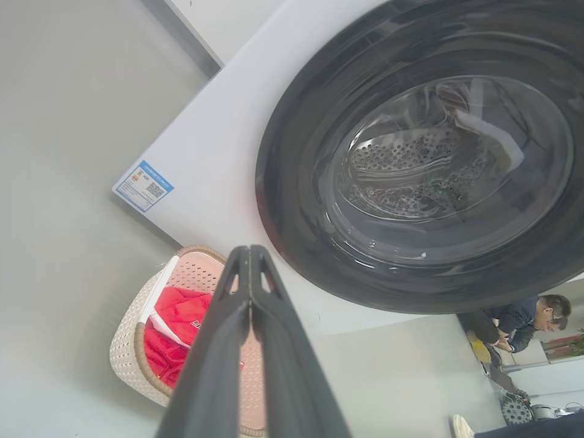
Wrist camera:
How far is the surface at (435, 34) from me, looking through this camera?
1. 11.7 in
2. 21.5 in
1
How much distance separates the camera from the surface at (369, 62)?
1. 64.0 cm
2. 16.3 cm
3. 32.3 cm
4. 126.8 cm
3
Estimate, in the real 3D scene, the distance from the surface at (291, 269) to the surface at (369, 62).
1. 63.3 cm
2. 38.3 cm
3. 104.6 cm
2
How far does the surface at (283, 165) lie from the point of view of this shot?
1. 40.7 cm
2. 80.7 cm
1
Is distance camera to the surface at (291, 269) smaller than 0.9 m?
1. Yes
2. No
1
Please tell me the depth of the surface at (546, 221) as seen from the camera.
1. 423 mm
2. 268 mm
1
